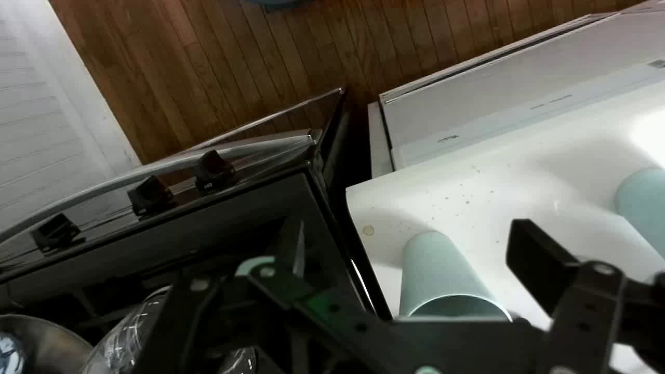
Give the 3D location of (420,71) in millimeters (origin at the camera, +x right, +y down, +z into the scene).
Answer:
(268, -370, 1199)

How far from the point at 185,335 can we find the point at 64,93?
4.956 feet

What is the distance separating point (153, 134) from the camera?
136.6 centimetres

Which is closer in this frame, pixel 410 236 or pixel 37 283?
pixel 410 236

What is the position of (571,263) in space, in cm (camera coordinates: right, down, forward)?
(7.7, 2.4, 12.4)

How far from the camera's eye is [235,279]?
0.399 feet

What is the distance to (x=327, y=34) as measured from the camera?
3.891 feet

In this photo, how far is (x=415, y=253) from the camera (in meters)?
0.359

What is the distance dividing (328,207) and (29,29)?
136.6 centimetres

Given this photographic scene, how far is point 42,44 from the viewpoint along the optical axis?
4.018ft

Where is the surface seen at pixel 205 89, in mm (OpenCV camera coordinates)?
(-437, -339, 1291)

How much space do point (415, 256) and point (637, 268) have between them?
0.812 ft

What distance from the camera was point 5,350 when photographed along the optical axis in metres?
0.429

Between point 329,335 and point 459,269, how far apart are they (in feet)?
0.818

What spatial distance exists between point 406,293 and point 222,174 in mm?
259

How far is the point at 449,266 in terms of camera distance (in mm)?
314

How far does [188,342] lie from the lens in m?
0.086

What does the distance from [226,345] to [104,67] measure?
1.471 metres

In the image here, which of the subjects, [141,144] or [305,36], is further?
[141,144]

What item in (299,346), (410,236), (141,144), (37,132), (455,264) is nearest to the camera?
(299,346)

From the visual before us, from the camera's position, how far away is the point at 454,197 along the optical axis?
0.381m

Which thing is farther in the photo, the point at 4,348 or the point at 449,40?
the point at 449,40

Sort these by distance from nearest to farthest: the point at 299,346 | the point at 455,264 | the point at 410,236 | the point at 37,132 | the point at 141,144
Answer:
1. the point at 299,346
2. the point at 455,264
3. the point at 410,236
4. the point at 37,132
5. the point at 141,144
